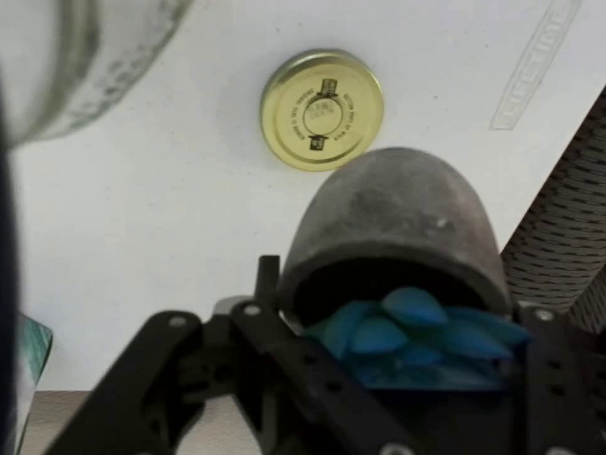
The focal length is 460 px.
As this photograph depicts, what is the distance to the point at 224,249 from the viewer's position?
0.980 ft

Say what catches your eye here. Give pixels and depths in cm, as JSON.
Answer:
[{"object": "blue plant", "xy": [413, 338], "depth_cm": 10.6}]

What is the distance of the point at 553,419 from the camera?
0.258ft

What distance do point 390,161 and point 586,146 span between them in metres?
0.316

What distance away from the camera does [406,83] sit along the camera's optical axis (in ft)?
0.814

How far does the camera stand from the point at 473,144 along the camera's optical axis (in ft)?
0.912

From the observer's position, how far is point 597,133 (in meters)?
0.368

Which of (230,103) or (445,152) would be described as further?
(445,152)

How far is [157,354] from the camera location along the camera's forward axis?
0.327 feet

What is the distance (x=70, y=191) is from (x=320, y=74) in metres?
0.152

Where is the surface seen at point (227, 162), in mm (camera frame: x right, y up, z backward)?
(-43, 37, -261)

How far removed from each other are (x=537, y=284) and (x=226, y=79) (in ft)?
1.202

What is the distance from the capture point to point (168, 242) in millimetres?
289

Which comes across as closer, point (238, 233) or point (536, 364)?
point (536, 364)

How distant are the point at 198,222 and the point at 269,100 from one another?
9.1cm

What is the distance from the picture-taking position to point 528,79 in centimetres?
25.8

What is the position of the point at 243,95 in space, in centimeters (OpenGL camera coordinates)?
(-3.1, 6.8, -23.8)

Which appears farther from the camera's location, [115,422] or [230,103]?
[230,103]
